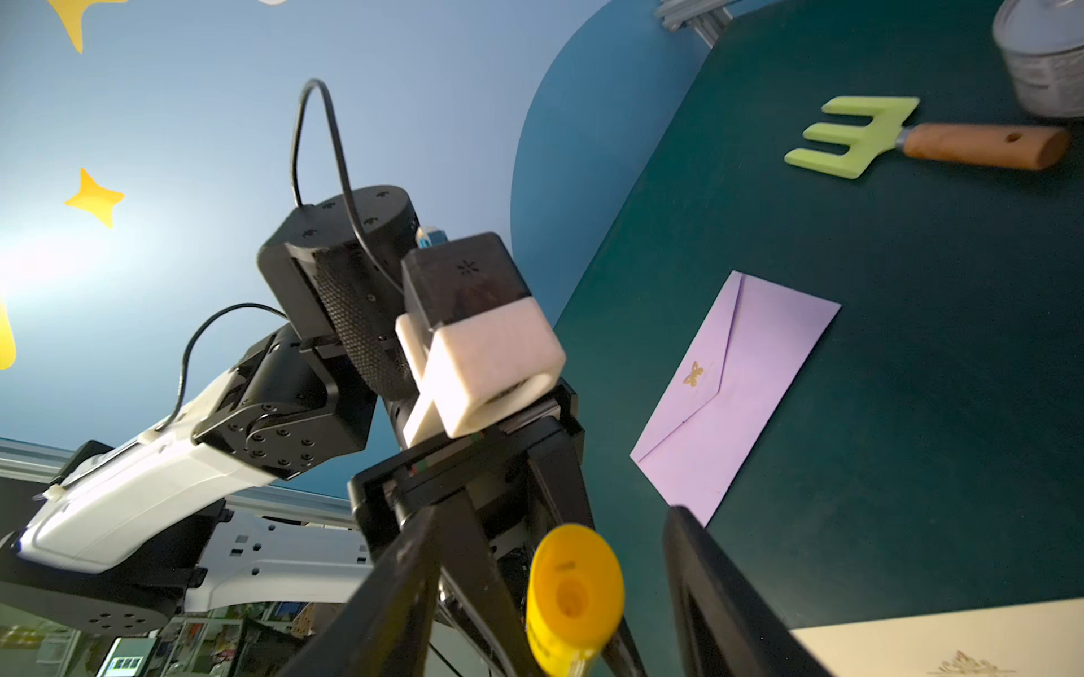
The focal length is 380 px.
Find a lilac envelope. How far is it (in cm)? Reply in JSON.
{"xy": [765, 322], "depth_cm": 35.3}
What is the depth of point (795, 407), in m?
0.307
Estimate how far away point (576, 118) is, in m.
0.579
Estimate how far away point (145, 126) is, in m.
0.435
